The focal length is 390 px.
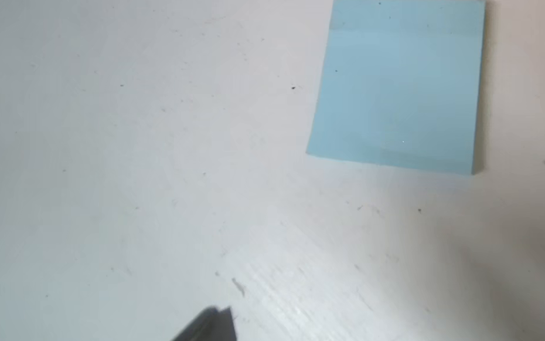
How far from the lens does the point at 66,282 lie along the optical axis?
0.257m

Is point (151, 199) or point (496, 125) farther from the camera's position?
point (151, 199)

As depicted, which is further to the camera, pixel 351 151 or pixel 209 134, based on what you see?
pixel 209 134

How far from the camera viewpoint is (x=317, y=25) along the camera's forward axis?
201mm

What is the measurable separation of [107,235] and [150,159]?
1.67 inches

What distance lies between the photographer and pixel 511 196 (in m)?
0.151

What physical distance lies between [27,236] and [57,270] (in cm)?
3.0

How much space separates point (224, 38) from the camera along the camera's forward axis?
22.8 centimetres

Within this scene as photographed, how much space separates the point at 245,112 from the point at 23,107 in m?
0.155

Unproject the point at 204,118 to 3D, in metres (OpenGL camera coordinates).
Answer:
(-0.034, 0.027, -0.228)

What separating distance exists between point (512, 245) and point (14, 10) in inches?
13.30

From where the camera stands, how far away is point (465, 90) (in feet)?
0.529

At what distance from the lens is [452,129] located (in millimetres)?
163

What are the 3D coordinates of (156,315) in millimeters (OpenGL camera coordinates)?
(-52, -63, -228)

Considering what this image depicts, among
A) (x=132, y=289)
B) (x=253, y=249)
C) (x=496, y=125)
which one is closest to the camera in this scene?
(x=496, y=125)

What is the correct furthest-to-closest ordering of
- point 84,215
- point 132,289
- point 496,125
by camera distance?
point 84,215, point 132,289, point 496,125

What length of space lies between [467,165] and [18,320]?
9.78 inches

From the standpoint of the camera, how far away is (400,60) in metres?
0.177

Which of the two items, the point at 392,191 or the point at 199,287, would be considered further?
the point at 199,287

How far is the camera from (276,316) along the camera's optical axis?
197 mm

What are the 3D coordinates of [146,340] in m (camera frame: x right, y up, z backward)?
(-0.055, -0.074, -0.228)

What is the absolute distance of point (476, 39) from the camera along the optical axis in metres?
0.159

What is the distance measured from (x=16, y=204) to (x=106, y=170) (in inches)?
2.46
